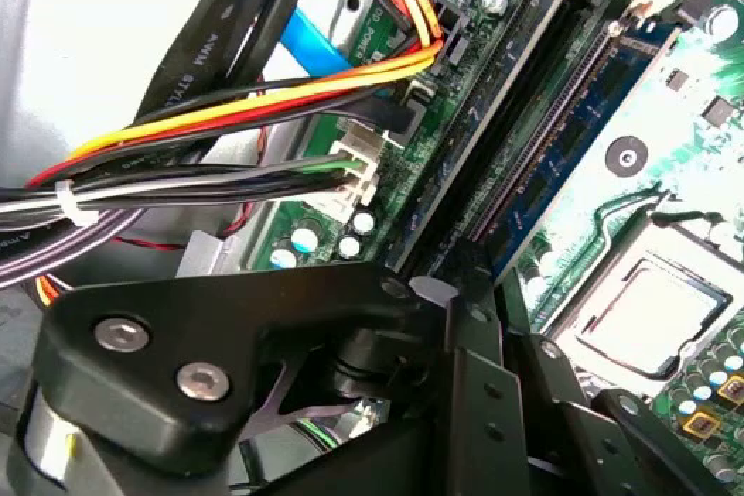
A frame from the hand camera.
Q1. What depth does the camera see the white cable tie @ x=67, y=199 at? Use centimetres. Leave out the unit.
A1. 10.6

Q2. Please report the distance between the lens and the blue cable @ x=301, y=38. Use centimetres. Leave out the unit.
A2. 10.8

